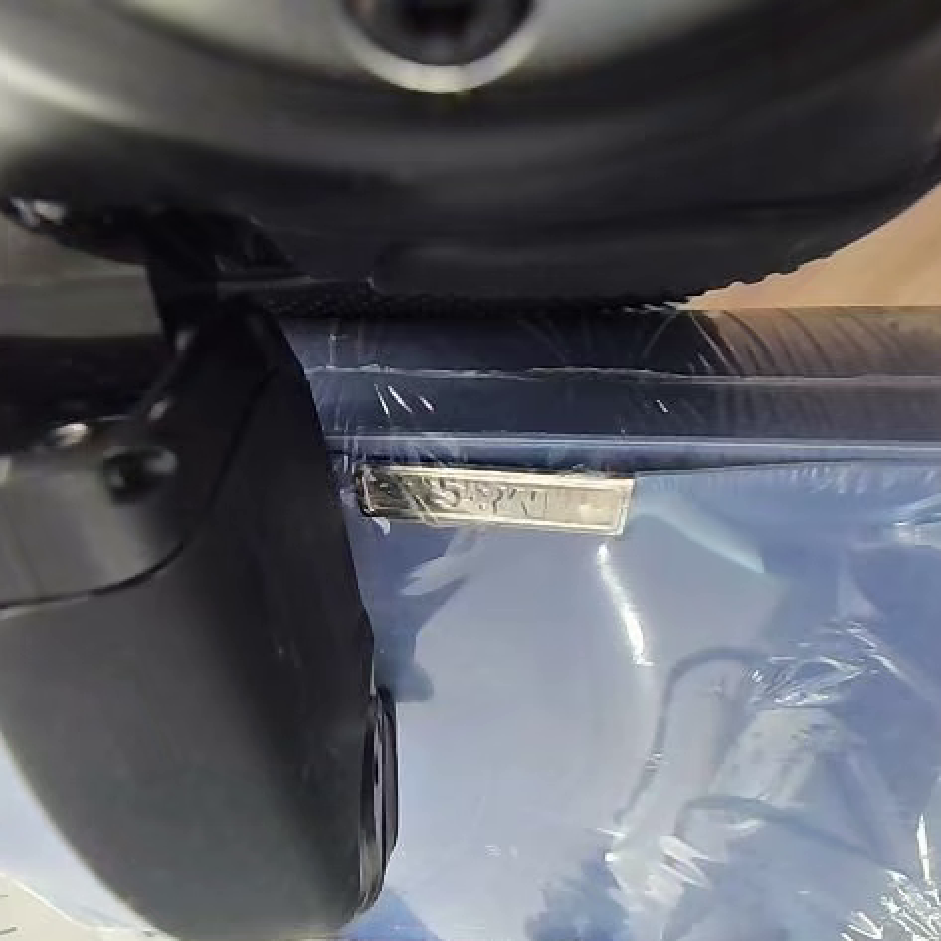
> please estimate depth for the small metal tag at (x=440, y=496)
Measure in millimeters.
Maybe 90 mm.
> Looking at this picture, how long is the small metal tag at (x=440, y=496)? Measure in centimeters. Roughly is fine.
Roughly 4 cm at its longest.
